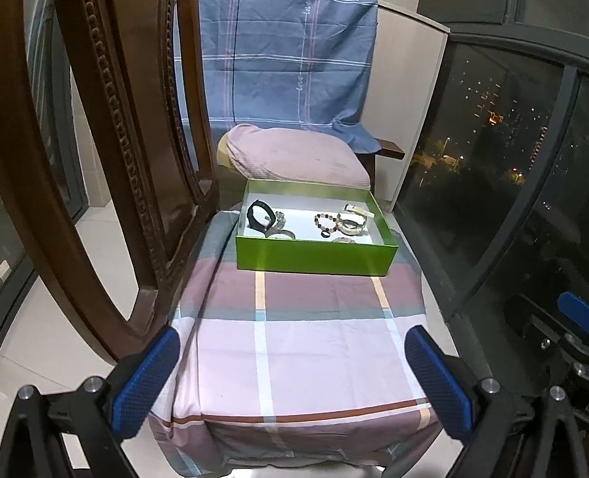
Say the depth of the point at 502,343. 26.8 inches.
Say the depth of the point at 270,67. 39.7 inches.
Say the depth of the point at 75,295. 6.0 inches.
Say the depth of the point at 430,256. 46.4 inches.
